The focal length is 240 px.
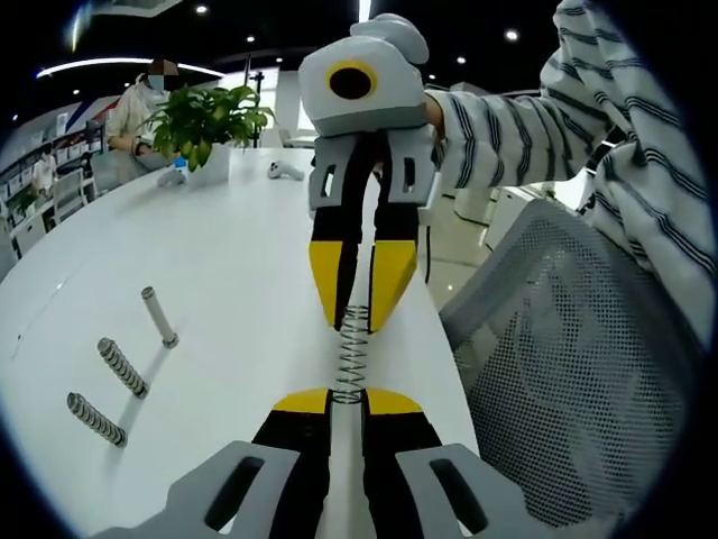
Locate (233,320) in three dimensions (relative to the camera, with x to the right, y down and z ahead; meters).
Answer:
(-0.110, 0.038, 0.199)

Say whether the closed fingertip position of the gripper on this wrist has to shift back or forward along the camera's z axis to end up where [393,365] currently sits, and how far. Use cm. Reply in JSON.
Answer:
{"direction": "forward", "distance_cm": 7.1}

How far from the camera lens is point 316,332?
0.672ft

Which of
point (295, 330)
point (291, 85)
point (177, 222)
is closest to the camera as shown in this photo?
point (295, 330)

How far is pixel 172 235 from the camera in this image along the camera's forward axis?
0.31m

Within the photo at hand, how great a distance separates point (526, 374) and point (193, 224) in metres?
0.52

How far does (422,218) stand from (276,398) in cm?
15.1

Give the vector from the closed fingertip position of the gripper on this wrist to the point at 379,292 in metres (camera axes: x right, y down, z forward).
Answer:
(0.010, -0.052, 0.001)

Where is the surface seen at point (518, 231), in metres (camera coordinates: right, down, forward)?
(0.163, -0.047, 0.188)

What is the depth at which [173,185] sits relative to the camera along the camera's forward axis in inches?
23.03

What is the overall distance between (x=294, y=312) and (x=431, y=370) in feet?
0.45

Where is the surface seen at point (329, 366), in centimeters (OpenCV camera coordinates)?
(-1.9, 6.8, 17.8)

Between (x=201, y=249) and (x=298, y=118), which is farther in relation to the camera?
(x=298, y=118)

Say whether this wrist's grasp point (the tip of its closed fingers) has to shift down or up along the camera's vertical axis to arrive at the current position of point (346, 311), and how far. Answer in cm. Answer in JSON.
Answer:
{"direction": "up", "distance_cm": 4.1}

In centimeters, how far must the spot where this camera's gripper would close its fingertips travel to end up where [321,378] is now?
6.1

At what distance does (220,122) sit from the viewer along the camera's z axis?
45.5 cm

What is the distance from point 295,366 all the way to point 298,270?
134 millimetres

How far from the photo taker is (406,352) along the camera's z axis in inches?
7.88

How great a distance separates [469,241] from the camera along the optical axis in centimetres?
258.2

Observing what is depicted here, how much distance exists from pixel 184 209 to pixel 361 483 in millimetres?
559

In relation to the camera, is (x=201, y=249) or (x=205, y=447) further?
(x=201, y=249)

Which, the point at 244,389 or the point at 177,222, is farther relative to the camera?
the point at 177,222

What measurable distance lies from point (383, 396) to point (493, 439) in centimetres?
15.6

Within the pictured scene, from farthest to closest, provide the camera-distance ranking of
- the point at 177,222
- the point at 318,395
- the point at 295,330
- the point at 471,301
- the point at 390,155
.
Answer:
the point at 177,222 > the point at 471,301 > the point at 295,330 > the point at 390,155 > the point at 318,395

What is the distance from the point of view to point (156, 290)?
20.8 cm

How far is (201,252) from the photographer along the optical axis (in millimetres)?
284

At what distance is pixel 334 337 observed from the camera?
0.669ft
